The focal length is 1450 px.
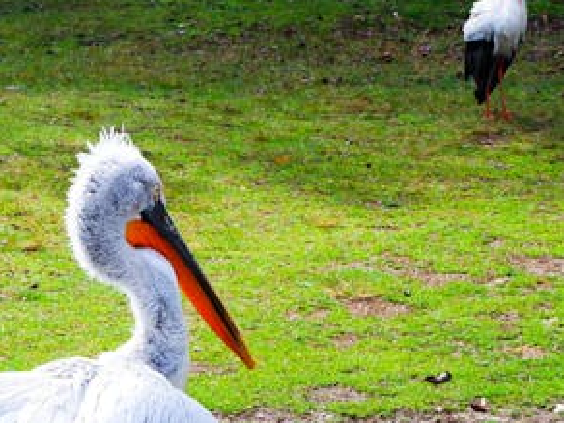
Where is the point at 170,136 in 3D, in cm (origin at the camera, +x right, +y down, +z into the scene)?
(-99, -67, 1297)

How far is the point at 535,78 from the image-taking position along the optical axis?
617 inches

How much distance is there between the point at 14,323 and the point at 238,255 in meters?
2.05

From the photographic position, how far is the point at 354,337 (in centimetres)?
871

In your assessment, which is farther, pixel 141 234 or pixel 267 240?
pixel 267 240

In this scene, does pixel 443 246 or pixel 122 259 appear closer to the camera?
pixel 122 259

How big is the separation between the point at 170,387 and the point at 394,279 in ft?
15.9

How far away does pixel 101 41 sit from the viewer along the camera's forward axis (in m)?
17.1

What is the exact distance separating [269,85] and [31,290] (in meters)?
6.50

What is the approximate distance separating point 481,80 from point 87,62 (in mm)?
4462

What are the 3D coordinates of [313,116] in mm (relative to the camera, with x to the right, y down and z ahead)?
(295, -896, 14027)

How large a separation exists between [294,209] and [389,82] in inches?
183

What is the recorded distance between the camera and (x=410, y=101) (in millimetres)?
14738

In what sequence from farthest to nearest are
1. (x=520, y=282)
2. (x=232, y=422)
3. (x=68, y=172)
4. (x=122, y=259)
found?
(x=68, y=172) → (x=520, y=282) → (x=232, y=422) → (x=122, y=259)

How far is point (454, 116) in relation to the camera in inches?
556

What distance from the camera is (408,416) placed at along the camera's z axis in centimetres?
766

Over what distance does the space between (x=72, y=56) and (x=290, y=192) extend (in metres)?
5.45

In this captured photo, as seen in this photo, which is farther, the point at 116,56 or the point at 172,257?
the point at 116,56

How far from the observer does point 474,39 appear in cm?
1399

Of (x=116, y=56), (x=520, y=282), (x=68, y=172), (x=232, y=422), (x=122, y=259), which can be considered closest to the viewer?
(x=122, y=259)

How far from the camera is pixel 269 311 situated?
357 inches

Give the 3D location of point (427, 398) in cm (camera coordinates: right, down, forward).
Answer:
(78, 100, 784)

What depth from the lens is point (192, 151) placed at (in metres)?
12.5
